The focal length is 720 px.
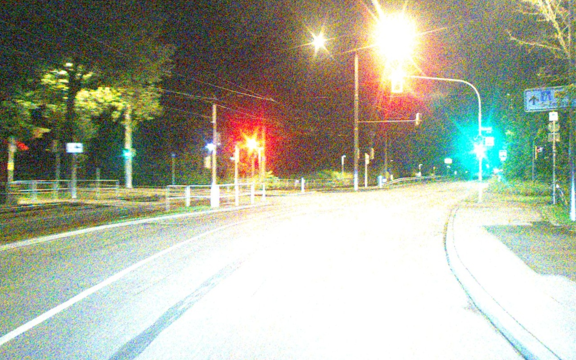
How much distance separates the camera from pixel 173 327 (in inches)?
285

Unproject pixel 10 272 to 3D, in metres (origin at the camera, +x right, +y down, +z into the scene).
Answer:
(-4.19, 1.33, 11.14)

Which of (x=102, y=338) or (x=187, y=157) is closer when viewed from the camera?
(x=102, y=338)

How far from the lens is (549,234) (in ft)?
53.6

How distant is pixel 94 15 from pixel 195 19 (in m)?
25.5

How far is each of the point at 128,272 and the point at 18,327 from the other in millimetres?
3901

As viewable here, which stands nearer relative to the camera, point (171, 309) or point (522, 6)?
point (171, 309)

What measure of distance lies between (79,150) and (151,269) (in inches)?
1170

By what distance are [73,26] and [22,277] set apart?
36.2 metres

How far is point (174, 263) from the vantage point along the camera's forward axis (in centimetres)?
1211

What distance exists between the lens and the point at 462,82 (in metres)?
33.9

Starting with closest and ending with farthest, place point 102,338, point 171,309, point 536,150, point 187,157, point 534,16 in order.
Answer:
point 102,338 → point 171,309 → point 534,16 → point 536,150 → point 187,157

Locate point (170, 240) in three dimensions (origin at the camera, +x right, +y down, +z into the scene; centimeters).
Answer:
(-262, 129, 1634)

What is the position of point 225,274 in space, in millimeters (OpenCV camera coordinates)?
(-919, 1334, 10749)

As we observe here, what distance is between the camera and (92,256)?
1313 cm

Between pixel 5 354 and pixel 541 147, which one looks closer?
pixel 5 354

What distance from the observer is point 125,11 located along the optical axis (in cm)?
4033

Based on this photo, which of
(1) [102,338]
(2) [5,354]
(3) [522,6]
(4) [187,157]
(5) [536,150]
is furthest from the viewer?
(4) [187,157]

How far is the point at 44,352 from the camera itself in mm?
6240

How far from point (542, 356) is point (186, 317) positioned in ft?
12.0

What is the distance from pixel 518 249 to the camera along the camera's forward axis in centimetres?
1333

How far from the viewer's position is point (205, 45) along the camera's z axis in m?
69.3

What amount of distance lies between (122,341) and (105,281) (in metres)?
3.64
